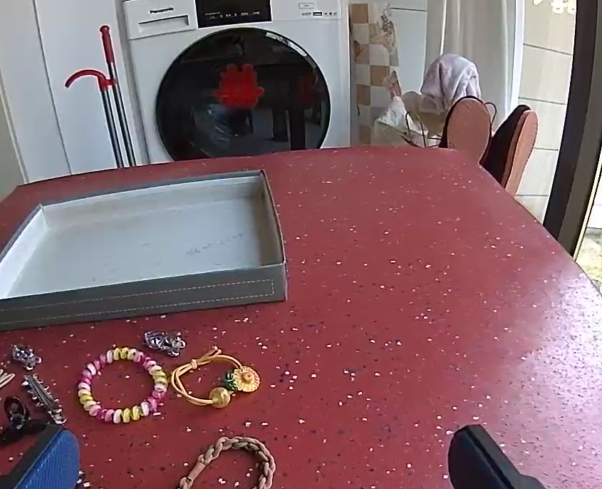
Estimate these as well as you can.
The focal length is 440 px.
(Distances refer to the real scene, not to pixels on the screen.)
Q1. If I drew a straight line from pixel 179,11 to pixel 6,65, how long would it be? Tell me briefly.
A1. About 472 mm.

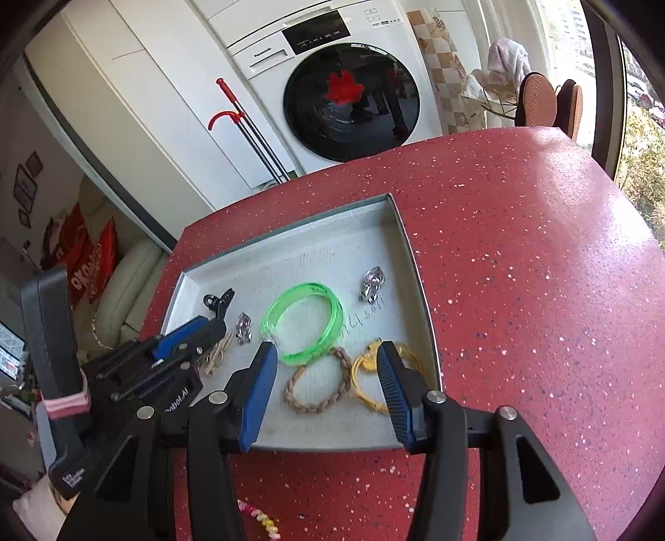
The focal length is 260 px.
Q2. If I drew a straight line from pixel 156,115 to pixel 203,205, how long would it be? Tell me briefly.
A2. About 386 mm.

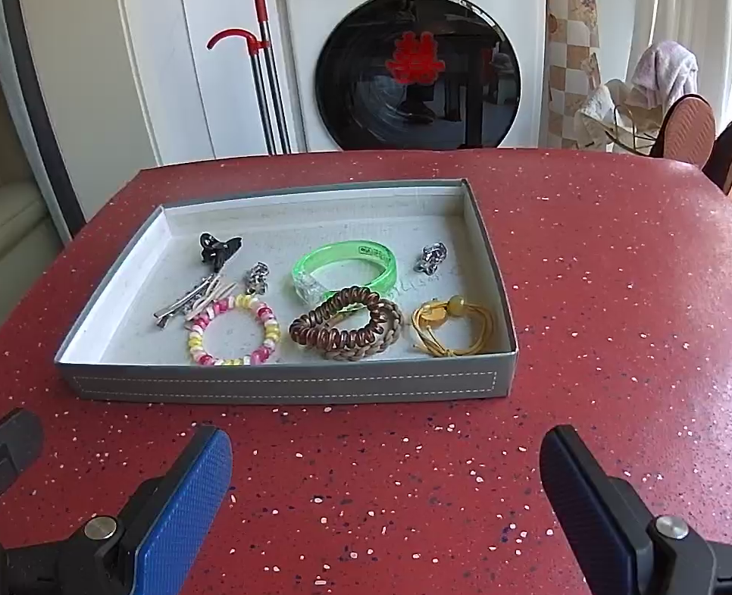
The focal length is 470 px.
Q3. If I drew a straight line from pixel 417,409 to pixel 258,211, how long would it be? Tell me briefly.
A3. About 252 mm.

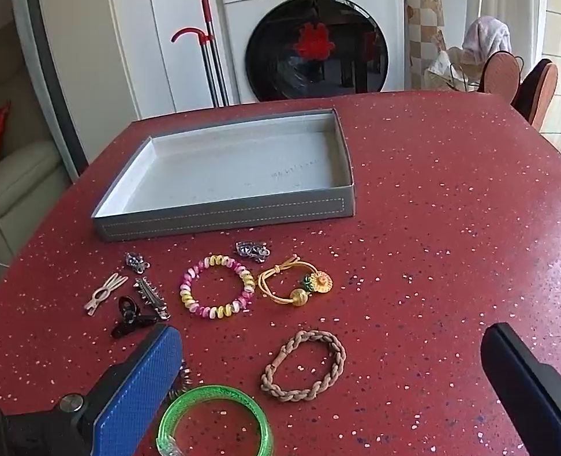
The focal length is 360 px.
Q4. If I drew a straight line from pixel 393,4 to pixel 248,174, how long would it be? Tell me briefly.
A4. About 955 mm.

